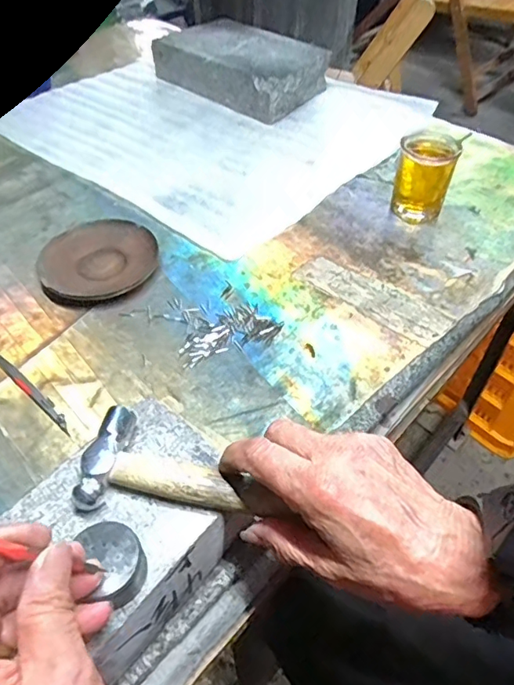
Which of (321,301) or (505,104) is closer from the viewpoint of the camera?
(321,301)

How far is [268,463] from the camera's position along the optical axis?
252 mm

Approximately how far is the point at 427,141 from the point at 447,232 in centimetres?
9.7

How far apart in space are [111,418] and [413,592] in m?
0.190

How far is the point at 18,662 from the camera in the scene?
0.606ft

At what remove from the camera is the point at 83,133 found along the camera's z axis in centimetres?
70.0

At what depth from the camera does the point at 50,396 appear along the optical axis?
1.370 feet

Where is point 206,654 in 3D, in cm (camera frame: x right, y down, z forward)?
(-3.0, 18.8, 31.4)

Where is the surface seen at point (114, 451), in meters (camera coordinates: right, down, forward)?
(-0.083, 0.063, 0.304)

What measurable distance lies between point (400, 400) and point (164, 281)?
0.251m

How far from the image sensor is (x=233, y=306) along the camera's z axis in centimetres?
49.0

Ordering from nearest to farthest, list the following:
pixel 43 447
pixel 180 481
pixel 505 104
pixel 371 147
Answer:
pixel 180 481 < pixel 43 447 < pixel 371 147 < pixel 505 104

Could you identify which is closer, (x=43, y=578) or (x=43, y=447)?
(x=43, y=578)

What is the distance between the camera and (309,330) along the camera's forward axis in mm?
468

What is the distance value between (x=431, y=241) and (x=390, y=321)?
5.19 inches

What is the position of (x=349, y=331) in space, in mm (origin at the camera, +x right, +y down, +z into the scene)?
(82, -10, 467)

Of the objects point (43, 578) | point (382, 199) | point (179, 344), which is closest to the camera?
point (43, 578)

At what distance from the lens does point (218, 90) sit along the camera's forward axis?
76.0 centimetres

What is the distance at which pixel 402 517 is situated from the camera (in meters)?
0.234

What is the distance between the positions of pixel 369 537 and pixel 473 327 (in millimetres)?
288

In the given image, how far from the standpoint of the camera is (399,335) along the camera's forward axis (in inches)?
18.36

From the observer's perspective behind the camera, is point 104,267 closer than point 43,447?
No

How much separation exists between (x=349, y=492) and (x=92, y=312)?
0.327 meters
